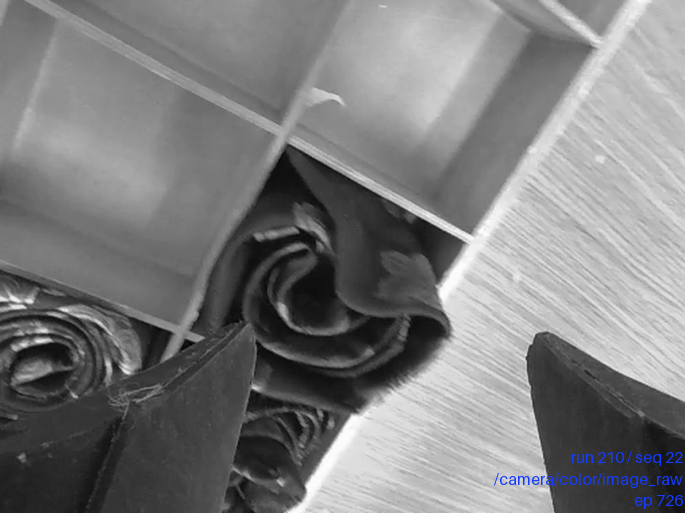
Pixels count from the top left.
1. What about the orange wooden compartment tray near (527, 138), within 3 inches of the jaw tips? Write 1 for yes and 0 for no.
0
